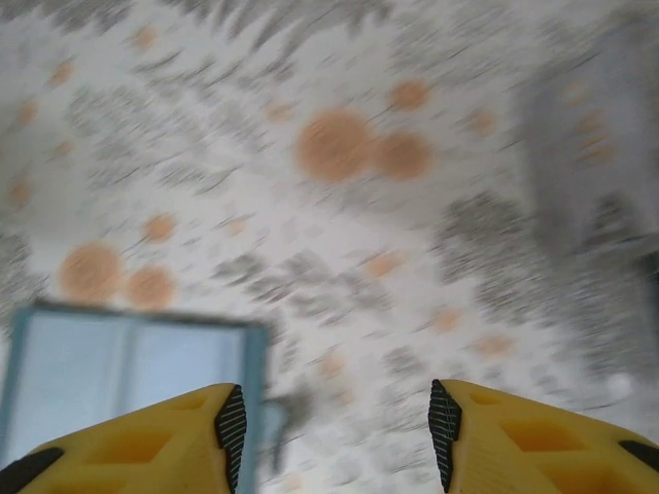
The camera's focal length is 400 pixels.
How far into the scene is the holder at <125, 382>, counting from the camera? The holder at <125, 382> sits about 230 mm away.
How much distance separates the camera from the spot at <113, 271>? The camera is 250 mm from the spot at <113, 271>.
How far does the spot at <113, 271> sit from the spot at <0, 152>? Somewhere around 121 mm.
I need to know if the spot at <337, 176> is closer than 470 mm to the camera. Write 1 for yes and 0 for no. 1
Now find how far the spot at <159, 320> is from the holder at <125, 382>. Just about 39 mm.
